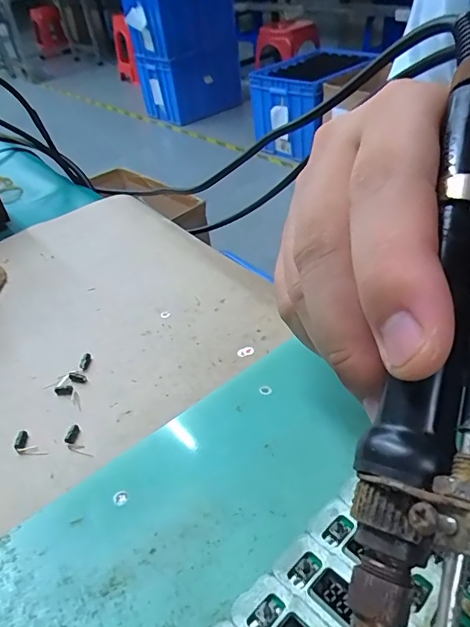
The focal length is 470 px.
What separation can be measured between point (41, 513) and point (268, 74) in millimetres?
2390

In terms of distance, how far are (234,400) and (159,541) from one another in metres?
0.063

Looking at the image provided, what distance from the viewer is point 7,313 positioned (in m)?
0.304

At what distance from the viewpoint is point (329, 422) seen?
17.6cm

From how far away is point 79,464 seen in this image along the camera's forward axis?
0.685ft

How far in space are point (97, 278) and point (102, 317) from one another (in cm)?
4.4

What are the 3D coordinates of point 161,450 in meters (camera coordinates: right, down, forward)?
(-0.027, 0.049, 0.168)

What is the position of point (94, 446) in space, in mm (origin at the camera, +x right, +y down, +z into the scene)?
(-65, 62, 215)

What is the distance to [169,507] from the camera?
150 millimetres

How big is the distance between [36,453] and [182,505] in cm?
9.9

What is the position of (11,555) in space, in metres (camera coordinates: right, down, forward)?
(-0.066, 0.071, 0.137)

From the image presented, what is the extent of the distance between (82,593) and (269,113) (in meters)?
2.284

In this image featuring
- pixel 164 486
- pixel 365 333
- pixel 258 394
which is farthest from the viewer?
pixel 258 394

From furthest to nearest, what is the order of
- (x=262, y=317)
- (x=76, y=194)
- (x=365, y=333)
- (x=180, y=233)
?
(x=76, y=194) > (x=180, y=233) > (x=262, y=317) > (x=365, y=333)

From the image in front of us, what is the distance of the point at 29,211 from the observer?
0.445 metres

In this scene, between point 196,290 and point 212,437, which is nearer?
point 212,437

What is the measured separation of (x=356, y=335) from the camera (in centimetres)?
12.0

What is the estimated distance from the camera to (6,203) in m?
0.446

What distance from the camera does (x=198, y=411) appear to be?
7.25 inches

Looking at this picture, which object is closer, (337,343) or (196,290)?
(337,343)

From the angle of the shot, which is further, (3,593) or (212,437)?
(212,437)

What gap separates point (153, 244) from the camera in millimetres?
352

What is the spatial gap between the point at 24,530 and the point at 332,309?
0.115 metres
